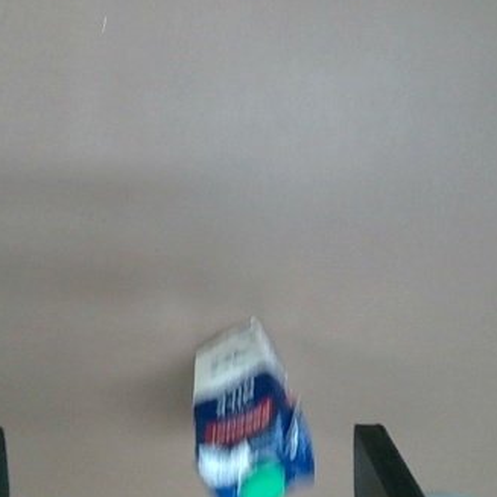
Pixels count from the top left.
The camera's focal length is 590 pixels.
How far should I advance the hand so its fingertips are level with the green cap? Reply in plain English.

Around 9.0 inches forward.

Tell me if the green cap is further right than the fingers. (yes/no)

Yes

